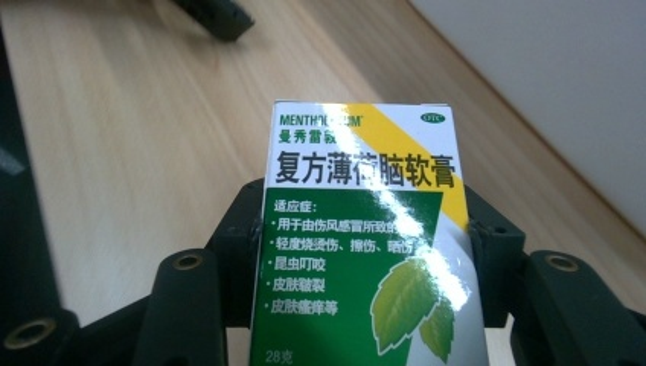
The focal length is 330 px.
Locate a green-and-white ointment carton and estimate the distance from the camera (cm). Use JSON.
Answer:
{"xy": [366, 229], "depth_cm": 7.4}

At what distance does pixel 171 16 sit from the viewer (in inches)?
7.88

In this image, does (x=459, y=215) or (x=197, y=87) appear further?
(x=197, y=87)

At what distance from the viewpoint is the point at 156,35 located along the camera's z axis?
19.4 cm

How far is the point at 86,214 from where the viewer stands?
0.491 ft

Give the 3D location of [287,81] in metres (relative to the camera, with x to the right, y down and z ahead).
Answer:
(-0.019, -0.054, 0.178)

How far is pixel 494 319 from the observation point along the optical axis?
73mm

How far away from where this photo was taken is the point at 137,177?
157 millimetres

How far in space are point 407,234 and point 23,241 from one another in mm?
168

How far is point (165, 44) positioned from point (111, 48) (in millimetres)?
31

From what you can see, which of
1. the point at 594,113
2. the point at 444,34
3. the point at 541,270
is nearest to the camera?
the point at 541,270

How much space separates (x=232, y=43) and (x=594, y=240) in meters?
0.205

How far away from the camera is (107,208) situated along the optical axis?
0.151 meters

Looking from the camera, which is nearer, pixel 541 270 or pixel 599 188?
pixel 541 270

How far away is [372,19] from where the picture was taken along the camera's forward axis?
197 millimetres

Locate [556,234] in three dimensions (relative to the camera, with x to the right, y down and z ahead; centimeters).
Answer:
(10.2, 2.2, 14.3)

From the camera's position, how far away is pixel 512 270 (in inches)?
2.83

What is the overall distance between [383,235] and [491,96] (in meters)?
0.136
